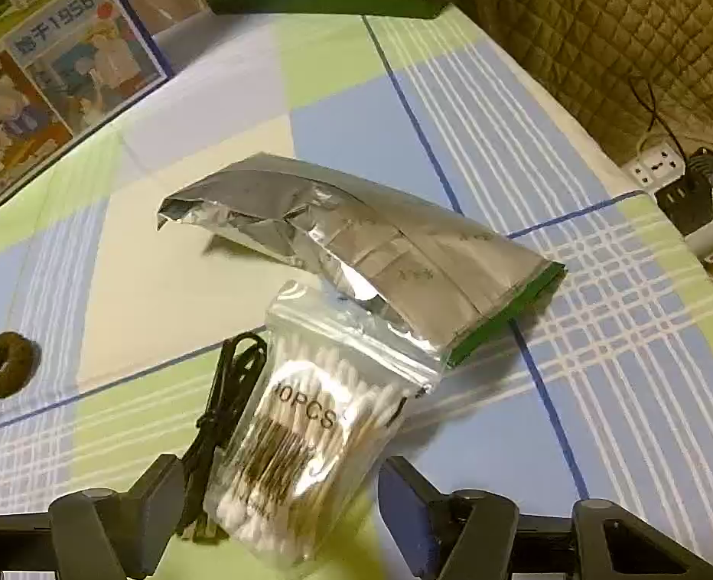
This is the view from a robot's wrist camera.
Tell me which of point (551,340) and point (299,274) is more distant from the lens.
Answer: point (299,274)
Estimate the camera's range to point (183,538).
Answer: ~21.4 cm
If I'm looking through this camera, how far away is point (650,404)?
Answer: ~19.4 cm
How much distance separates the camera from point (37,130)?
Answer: ~43.7 cm
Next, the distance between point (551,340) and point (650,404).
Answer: ~4.9 cm
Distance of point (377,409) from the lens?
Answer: ~19.4 cm
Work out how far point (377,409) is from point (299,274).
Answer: ~11.3 cm
